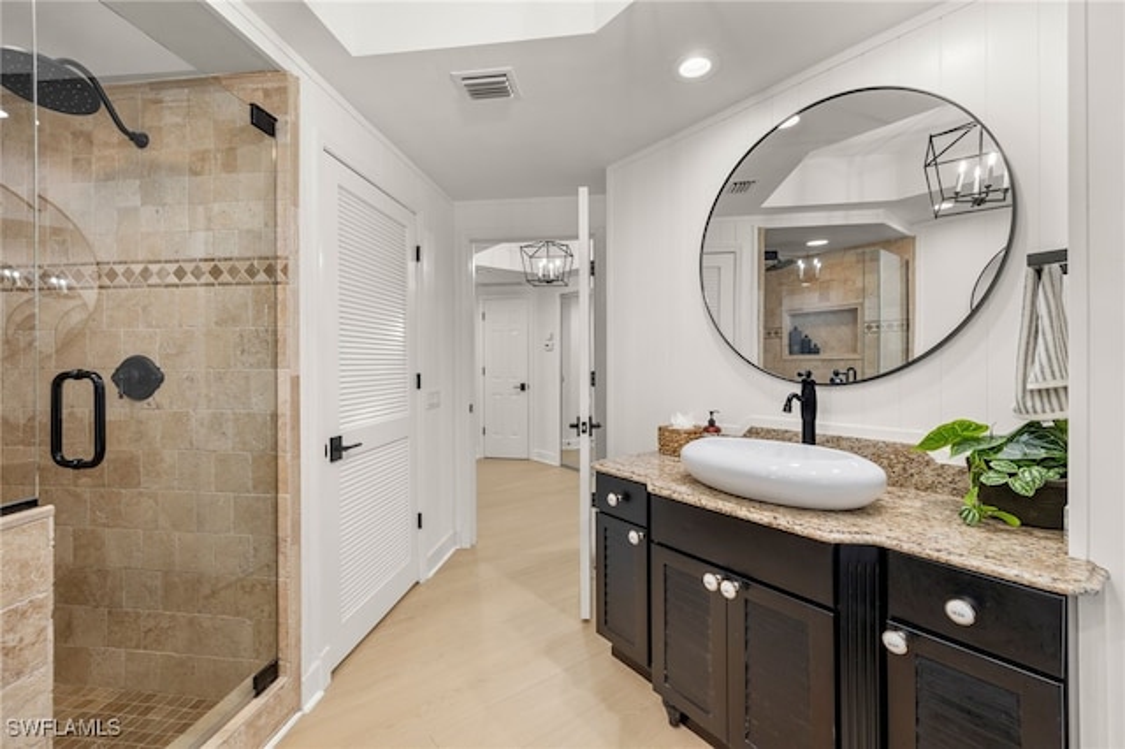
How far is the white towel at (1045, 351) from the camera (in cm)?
123.8
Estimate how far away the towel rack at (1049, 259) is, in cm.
123.1
